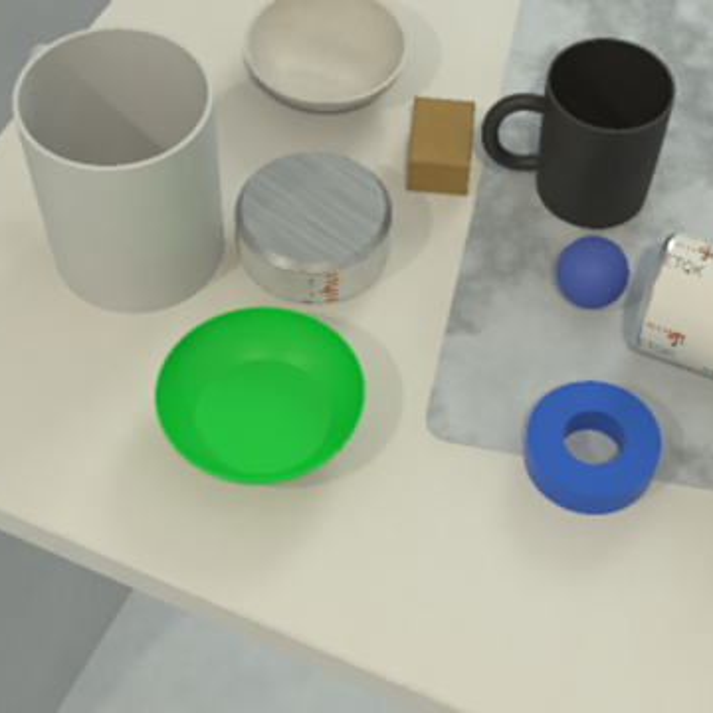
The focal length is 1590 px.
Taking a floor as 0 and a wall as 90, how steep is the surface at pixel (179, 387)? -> about 49°
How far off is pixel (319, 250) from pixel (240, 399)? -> about 89 mm
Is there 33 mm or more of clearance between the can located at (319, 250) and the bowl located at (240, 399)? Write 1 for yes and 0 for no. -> 0
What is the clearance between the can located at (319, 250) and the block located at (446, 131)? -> about 23 mm
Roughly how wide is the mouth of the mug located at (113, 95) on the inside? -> about 92 mm
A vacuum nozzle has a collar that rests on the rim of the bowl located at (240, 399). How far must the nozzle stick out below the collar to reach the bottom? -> about 23 mm
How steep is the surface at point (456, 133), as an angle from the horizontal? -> about 0°
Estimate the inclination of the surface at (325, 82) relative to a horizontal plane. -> about 0°
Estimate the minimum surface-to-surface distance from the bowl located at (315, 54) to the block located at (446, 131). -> about 17 mm
